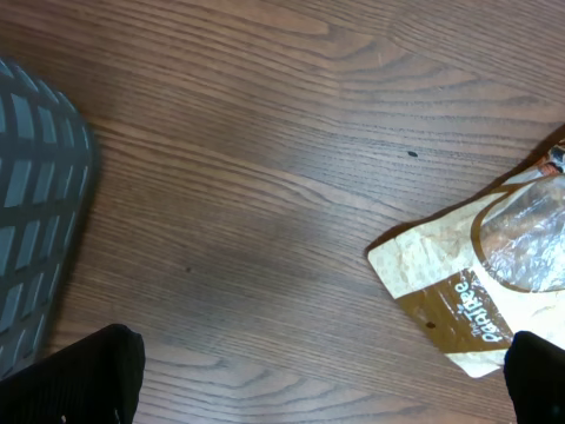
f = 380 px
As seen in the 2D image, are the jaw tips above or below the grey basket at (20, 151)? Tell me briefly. In the 2D image, the jaw tips are below the grey basket at (20, 151).
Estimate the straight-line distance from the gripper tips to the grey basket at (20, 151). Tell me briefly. It's 7.1 inches.
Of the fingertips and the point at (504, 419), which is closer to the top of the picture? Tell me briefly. The fingertips are nearer the top of the picture than the point at (504, 419).
